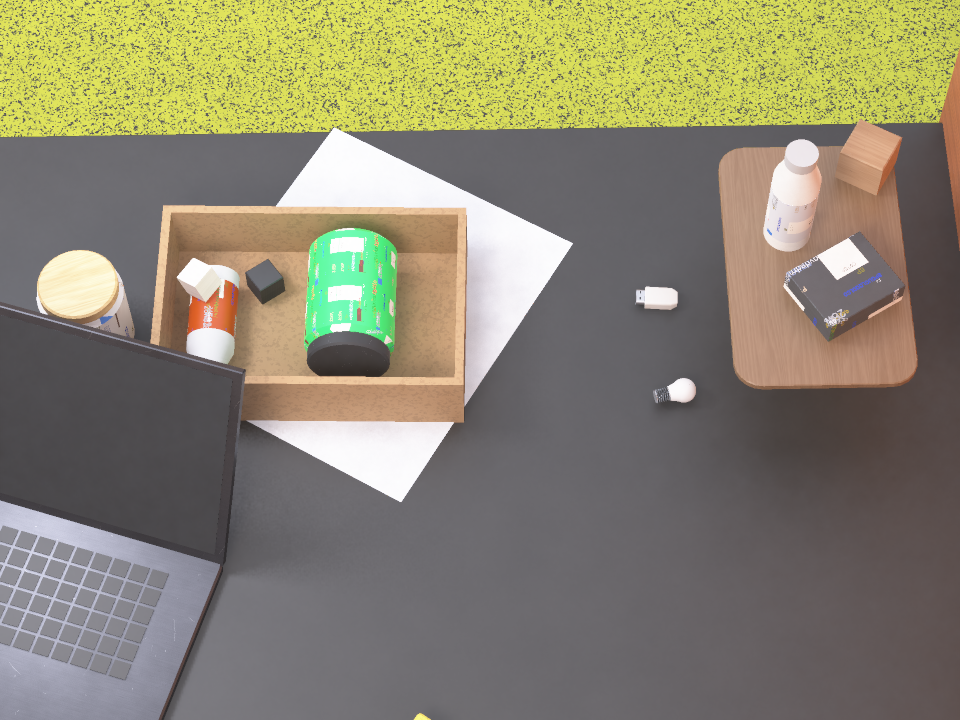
[request] Report the depth value at the bottle at pixel column 215, row 319. In metres, please. Round it. Just the number.
[reply] 2.3
[request] Next, the distance between the bottle at pixel column 215, row 319 and the bulb at pixel column 676, row 391. In metres, please. Round it. Just the number.
[reply] 0.5
[request] Range to the bulb at pixel column 676, row 391? In metres, please. Round it. Just the number.
[reply] 2.3
[request] At what distance from the camera does the cube at pixel column 199, row 279 appear? In metres, please. Round it. Just the number.
[reply] 2.3
[request] Is the spot at column 623, row 68 or is the spot at column 462, row 390 the farther one from the camera?
[reply] spot at column 623, row 68
[request] Judge whether the spot at column 166, row 490 lies more than 3.4 m away from the camera. Return a boolean.
[reply] False
